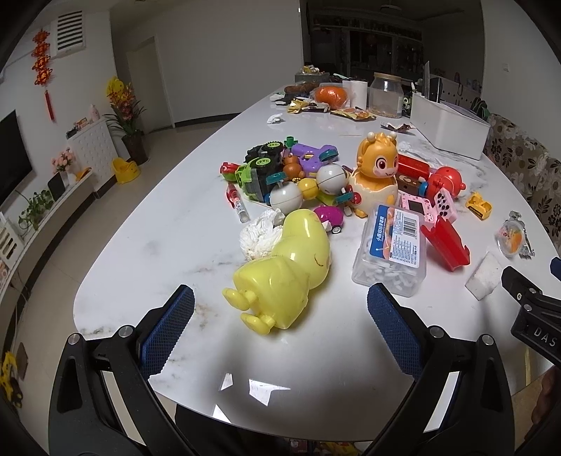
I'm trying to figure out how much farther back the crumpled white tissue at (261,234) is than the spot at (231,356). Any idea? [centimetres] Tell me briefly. Around 6.2 cm, I think.
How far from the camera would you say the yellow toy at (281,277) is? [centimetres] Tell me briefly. The camera is 13.2 cm from the yellow toy at (281,277).
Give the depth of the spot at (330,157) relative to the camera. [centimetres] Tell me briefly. Depth: 21.7 cm.
